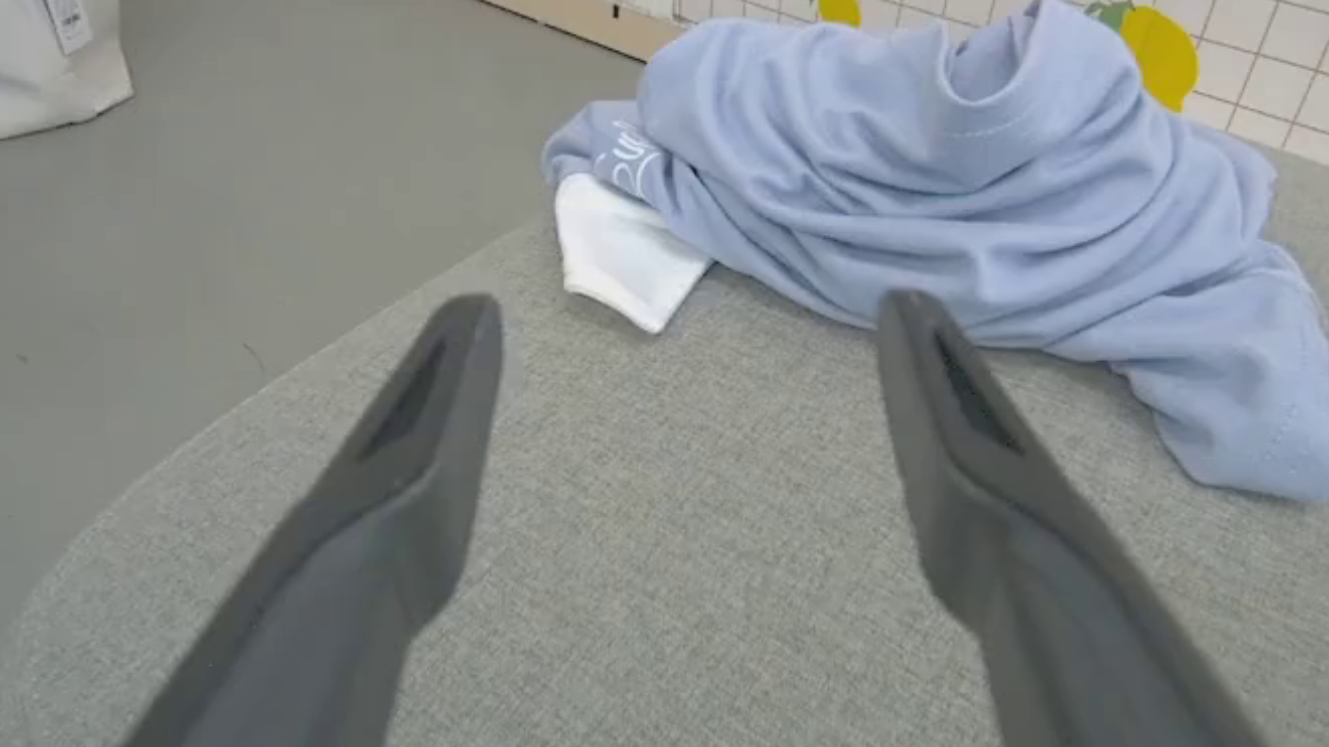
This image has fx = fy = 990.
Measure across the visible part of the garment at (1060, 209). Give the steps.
Actual span ≈ 22.7 cm
Edges: (677, 41), (1320, 324)
Span in pixels = √((1320 - 677)² + (324 - 41)²) = 703 px
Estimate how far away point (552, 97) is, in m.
1.285
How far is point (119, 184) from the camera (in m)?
1.105
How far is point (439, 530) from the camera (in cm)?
8.4
